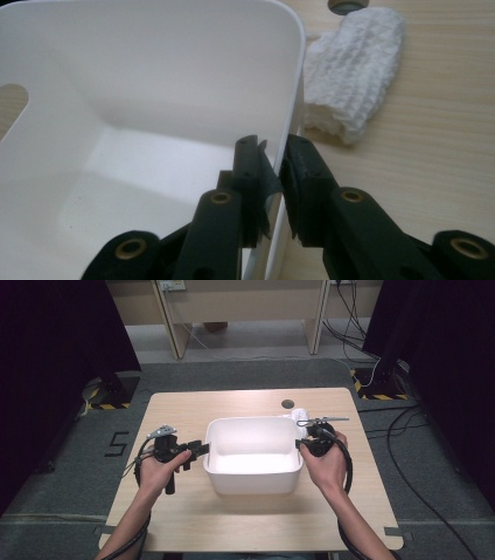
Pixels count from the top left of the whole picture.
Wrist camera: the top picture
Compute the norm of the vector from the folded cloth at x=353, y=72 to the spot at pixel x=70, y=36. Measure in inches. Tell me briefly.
Looks like 10.0 in.
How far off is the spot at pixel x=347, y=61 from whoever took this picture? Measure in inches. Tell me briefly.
The camera is 9.6 in from the spot at pixel x=347, y=61.
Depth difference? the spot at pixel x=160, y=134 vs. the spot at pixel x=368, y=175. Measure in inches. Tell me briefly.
2.1 in, approximately.
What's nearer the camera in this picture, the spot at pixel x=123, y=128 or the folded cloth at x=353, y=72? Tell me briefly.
Looks like the folded cloth at x=353, y=72.
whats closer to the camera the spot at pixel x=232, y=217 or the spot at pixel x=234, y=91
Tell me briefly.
Going with the spot at pixel x=232, y=217.
